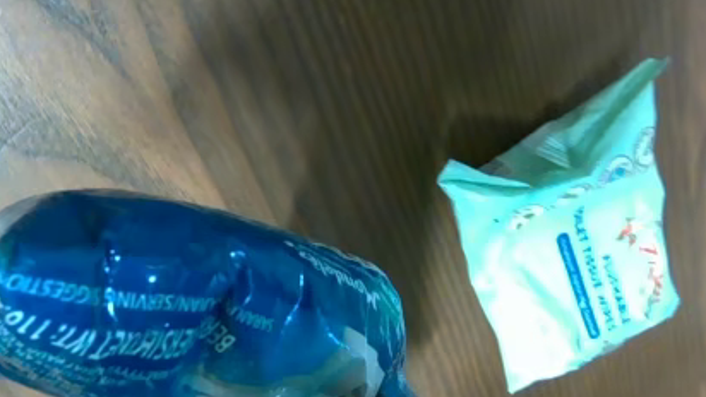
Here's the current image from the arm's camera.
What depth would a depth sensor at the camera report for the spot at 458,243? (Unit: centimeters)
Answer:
21.0cm
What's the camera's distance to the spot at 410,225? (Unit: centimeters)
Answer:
19.9cm
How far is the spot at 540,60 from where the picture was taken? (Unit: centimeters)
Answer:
19.3cm
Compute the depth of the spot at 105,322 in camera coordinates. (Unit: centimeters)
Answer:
5.5cm
